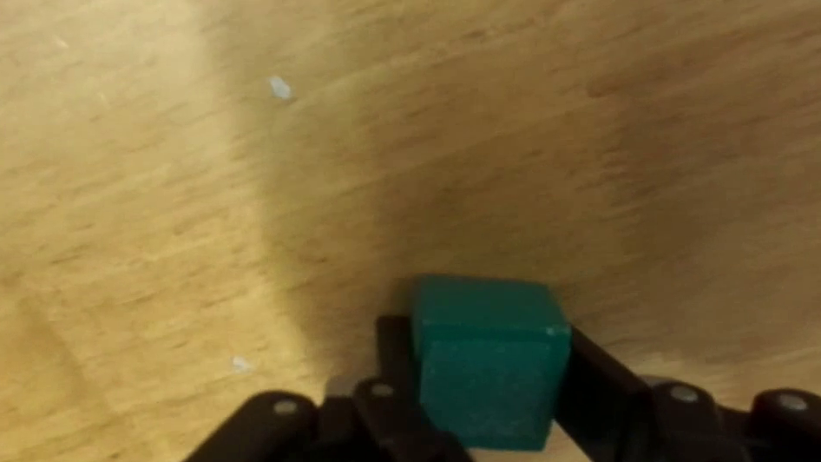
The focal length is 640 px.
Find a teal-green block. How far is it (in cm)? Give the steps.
Pixel: (491, 392)
Edges: (481, 448), (494, 279)
Apparent span = sqrt((494 - 481)^2 + (448 - 279)^2) = 169 px
Actual span: about 4.0 cm
Depth = focal length * actual span / apparent span = 640 * 4.0 / 169 = 15.1 cm
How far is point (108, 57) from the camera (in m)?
0.139
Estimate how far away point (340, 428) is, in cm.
12.2
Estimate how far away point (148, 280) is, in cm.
16.4
